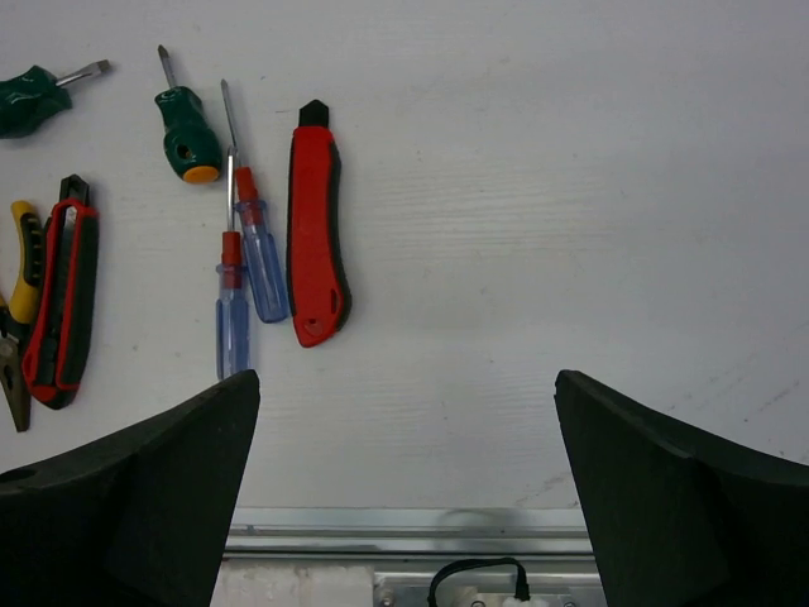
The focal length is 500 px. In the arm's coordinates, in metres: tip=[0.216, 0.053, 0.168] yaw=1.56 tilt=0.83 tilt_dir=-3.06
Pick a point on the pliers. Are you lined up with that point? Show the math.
Pliers: pixel (18, 315)
Where the gripper would land if lowered straight down: (432, 338)
Gap right in the image ≈ -0.283 m
Gap up in the image ≈ 0.017 m
Image right, in the arm's axes = (cos(yaw), sin(yaw)) = (cos(1.56), sin(1.56)) = (0.011, 1.000)
Image up, in the arm's axes = (-sin(yaw), cos(yaw)) = (-1.000, 0.011)
Move = gap right × image right + gap up × image up = -0.283 × (0.011, 1.000) + 0.017 × (-1.000, 0.011) = (-0.020, -0.283) m
Goal = tip + move = (0.216, 0.053) + (-0.020, -0.283) = (0.196, -0.230) m
Distance to move = √((-0.020)² + (-0.283)²) = 0.284 m
Lined up (within 0.02 m)? 0.284 ≥ 0.02, so no
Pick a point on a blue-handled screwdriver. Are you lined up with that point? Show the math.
Blue-handled screwdriver: pixel (268, 285)
Where the gripper would land if lowered straight down: (432, 338)
Gap right in the image ≈ -0.105 m
Gap up in the image ≈ 0.036 m
Image right, in the arm's axes = (cos(yaw), sin(yaw)) = (cos(1.56), sin(1.56)) = (0.011, 1.000)
Image up, in the arm's axes = (-sin(yaw), cos(yaw)) = (-1.000, 0.011)
Move = gap right × image right + gap up × image up = -0.105 × (0.011, 1.000) + 0.036 × (-1.000, 0.011) = (-0.037, -0.105) m
Goal = tip + move = (0.216, 0.053) + (-0.037, -0.105) = (0.179, -0.052) m
Distance to move = √((-0.037)² + (-0.105)²) = 0.111 m
Lined up (within 0.02 m)? 0.111 ≥ 0.02, so no
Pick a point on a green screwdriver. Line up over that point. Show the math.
Green screwdriver: pixel (192, 148)
Where the gripper would land if lowered straight down: (432, 338)
Gap right in the image ≈ -0.145 m
Gap up in the image ≈ 0.119 m
Image right, in the arm's axes = (cos(yaw), sin(yaw)) = (cos(1.56), sin(1.56)) = (0.011, 1.000)
Image up, in the arm's axes = (-sin(yaw), cos(yaw)) = (-1.000, 0.011)
Move = gap right × image right + gap up × image up = -0.145 × (0.011, 1.000) + 0.119 × (-1.000, 0.011) = (-0.121, -0.144) m
Goal = tip + move = (0.216, 0.053) + (-0.121, -0.144) = (0.095, -0.091) m
Distance to move = √((-0.121)² + (-0.144)²) = 0.188 m
Lined up already (within 0.02 m)? 0.188 ≥ 0.02, so no
